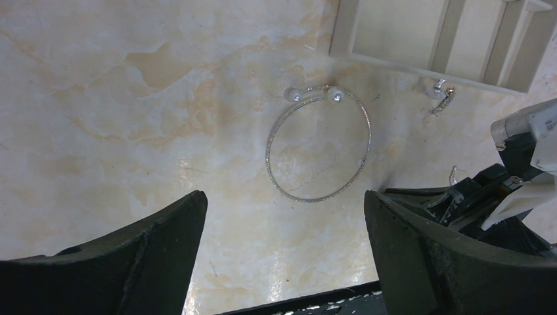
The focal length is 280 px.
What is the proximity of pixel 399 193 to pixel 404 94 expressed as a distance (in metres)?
0.101

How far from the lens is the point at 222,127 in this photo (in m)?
0.231

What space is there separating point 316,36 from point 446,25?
5.40 inches

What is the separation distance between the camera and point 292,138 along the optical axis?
0.255m

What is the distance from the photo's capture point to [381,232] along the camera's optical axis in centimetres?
11.6

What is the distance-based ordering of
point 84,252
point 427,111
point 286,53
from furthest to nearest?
point 427,111, point 286,53, point 84,252

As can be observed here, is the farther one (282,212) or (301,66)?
(282,212)

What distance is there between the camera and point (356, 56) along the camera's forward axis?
8.49 inches

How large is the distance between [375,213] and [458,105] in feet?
0.827

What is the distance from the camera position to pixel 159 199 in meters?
0.233

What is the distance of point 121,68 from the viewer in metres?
0.193

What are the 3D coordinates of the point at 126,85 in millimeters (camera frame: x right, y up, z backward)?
(-110, 51, -198)

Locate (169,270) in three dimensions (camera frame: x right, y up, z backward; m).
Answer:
(-0.041, -0.040, -0.100)

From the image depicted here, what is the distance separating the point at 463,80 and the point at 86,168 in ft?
1.080

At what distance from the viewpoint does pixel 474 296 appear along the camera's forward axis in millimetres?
61

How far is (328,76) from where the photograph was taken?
0.246 m

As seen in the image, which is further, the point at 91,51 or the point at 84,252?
the point at 91,51

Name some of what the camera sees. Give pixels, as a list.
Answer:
- large thin silvery hoop (316, 199)
